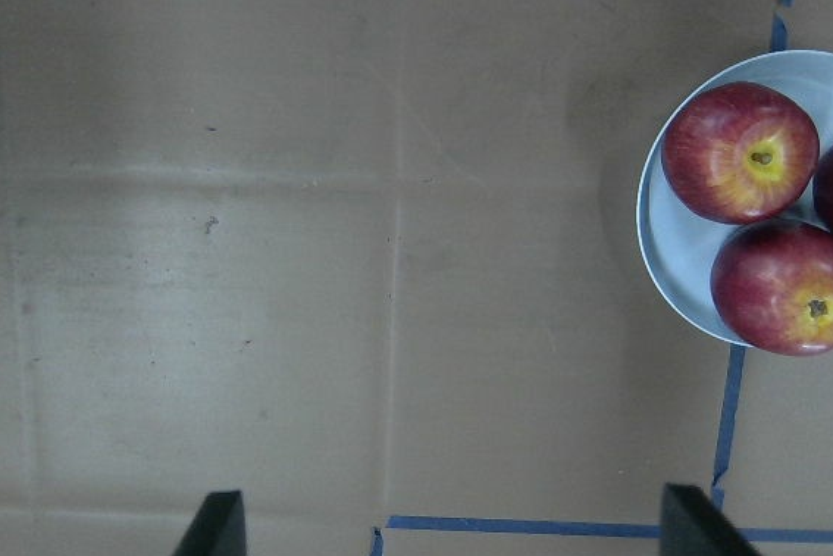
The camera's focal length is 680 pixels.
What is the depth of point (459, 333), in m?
0.453
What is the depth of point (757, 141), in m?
0.361
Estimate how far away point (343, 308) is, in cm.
45.1
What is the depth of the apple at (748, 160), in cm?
36.5
